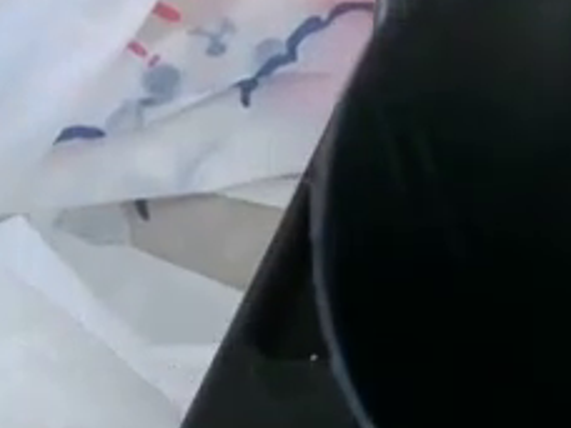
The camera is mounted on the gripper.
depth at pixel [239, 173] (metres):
0.178
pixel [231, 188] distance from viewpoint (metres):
0.179
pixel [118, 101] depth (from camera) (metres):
0.182
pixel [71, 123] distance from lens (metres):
0.183
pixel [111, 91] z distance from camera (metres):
0.182
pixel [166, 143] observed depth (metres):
0.181
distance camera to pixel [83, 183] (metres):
0.184
